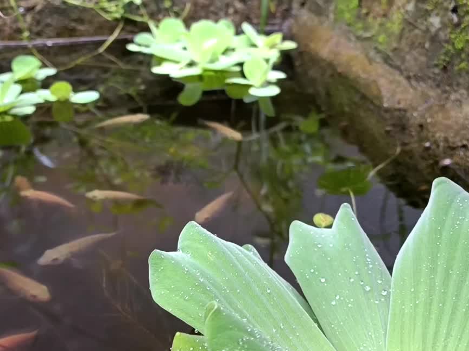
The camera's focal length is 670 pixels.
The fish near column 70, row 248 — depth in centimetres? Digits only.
47.1
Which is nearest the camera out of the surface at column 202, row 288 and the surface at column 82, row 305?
surface at column 202, row 288
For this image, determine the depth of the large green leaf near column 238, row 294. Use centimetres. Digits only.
32.7
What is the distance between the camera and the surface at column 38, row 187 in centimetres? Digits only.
55.4
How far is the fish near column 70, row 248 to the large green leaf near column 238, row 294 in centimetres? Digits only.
17.7
